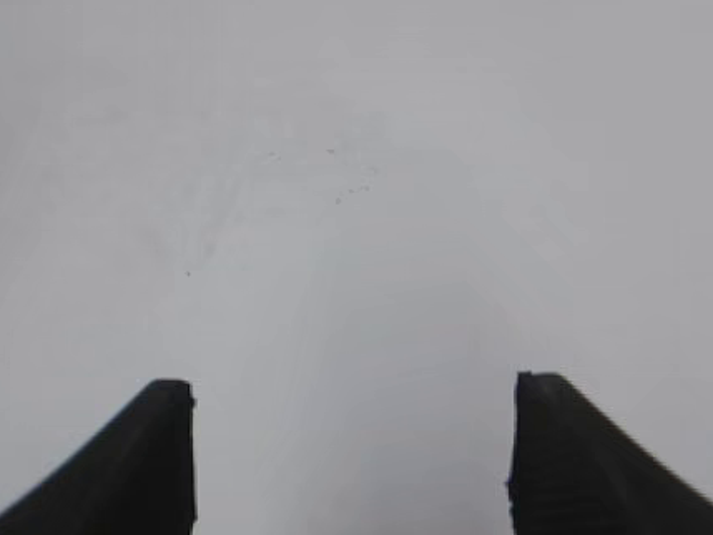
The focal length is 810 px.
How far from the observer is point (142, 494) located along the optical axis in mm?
94

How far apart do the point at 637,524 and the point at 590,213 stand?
39.2 cm

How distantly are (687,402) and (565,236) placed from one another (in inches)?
4.25

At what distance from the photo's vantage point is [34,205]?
0.44m

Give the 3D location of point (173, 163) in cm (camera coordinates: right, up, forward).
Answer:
(-10.4, 5.9, 46.5)

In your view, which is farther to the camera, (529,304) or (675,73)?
(675,73)

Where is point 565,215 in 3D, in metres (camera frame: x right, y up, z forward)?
(0.116, 0.029, 0.453)

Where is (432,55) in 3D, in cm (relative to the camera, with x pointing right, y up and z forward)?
(5.0, 13.8, 53.0)

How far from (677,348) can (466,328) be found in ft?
0.34

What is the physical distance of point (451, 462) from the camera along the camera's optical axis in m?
0.36

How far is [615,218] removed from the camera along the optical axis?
0.45 meters

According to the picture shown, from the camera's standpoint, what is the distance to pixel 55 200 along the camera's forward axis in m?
0.45

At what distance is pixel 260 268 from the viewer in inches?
16.68

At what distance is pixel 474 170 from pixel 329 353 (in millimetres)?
148

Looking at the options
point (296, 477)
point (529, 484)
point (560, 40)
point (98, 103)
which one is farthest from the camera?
point (560, 40)

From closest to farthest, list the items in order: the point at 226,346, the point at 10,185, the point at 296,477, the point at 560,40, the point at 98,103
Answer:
the point at 296,477, the point at 226,346, the point at 10,185, the point at 98,103, the point at 560,40

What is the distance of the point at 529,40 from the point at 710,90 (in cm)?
11.9

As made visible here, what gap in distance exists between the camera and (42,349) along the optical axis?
1.283 ft

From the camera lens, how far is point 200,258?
426mm

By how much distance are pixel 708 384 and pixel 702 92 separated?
21.5cm

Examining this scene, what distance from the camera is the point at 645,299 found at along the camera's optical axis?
42.0cm

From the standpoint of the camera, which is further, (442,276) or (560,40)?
(560,40)

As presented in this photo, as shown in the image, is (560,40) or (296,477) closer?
(296,477)
